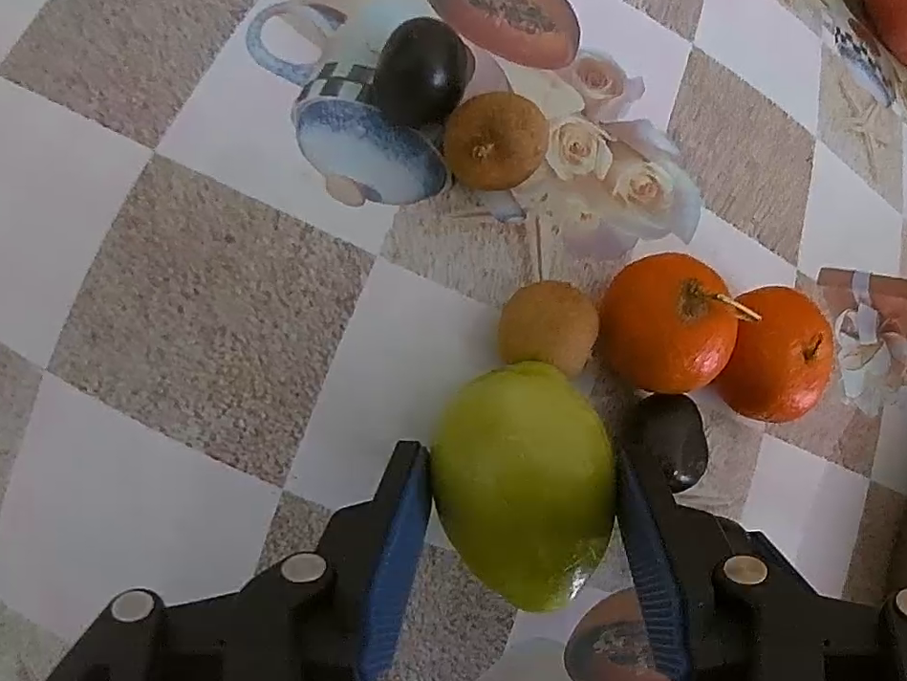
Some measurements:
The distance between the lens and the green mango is 10.6 cm.
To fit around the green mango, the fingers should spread 3.8 cm.
